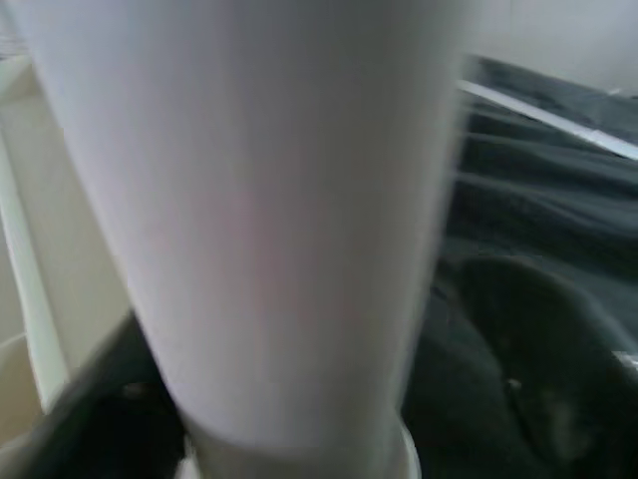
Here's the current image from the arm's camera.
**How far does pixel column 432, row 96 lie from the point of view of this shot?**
4.3cm

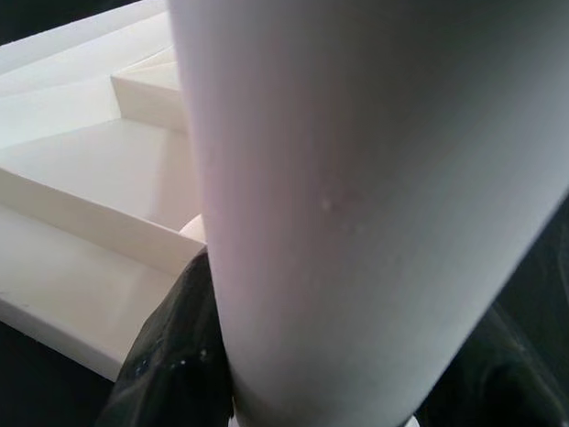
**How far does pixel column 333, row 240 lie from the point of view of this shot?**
5.3cm

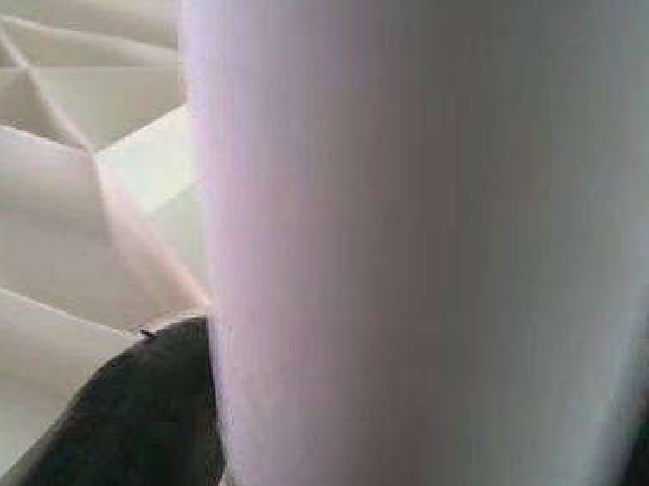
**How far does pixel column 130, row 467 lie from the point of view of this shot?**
6.5cm

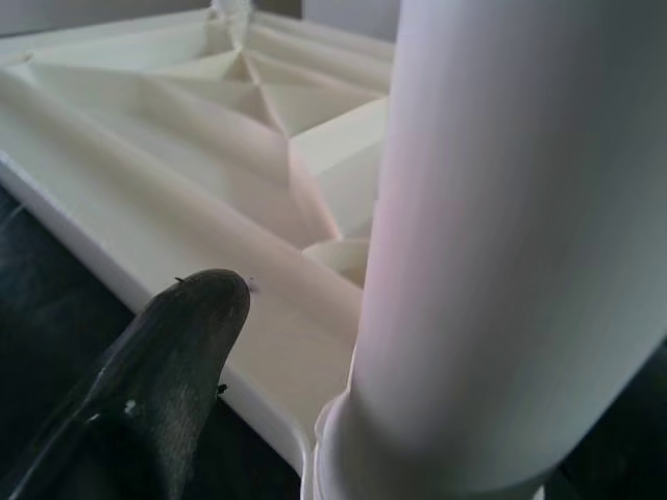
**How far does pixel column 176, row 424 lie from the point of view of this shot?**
6.3cm

